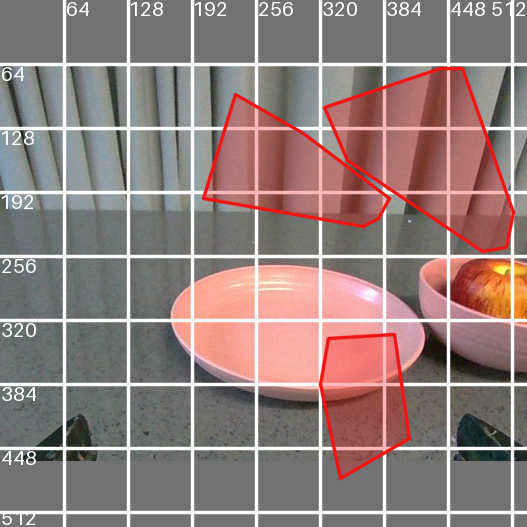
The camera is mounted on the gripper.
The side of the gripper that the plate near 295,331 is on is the right.
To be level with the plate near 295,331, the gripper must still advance 240 mm.
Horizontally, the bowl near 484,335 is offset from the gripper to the right.
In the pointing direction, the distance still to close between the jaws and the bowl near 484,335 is 175 mm.
